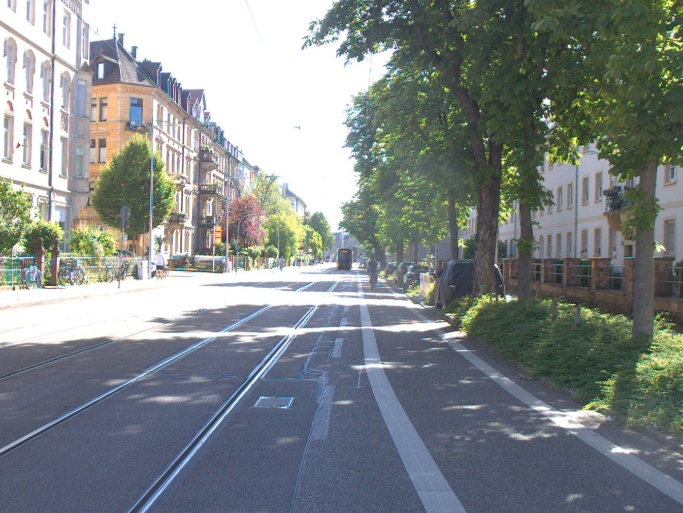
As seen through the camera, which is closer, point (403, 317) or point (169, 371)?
point (169, 371)

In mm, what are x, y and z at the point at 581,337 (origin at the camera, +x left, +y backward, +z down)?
(-3268, -11404, 1050)

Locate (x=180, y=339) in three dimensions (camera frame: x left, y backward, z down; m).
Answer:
(2.81, -14.16, 1.38)

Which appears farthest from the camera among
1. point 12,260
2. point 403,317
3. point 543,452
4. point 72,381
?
point 12,260

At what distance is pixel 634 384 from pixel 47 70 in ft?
149

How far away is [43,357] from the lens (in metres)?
11.4

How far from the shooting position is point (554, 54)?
15794mm

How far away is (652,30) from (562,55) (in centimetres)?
579

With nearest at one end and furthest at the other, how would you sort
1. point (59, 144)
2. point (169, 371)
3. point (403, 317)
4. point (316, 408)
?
point (316, 408)
point (169, 371)
point (403, 317)
point (59, 144)

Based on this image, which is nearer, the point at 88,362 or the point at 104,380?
the point at 104,380

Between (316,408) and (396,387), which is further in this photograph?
(396,387)

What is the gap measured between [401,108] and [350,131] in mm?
31906

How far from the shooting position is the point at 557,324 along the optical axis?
12.9 meters

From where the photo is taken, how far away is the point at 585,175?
50.2 metres

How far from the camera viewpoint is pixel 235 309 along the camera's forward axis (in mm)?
21930

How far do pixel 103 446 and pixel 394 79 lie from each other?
30.4 metres

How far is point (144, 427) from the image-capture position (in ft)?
23.1

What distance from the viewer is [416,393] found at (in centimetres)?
930

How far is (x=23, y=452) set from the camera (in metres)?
6.12

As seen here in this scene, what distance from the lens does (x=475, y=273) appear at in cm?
2315

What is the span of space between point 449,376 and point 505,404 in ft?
6.58

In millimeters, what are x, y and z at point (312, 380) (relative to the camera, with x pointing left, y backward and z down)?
(367, -10111, 1455)

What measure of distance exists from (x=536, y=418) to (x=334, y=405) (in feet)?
6.53
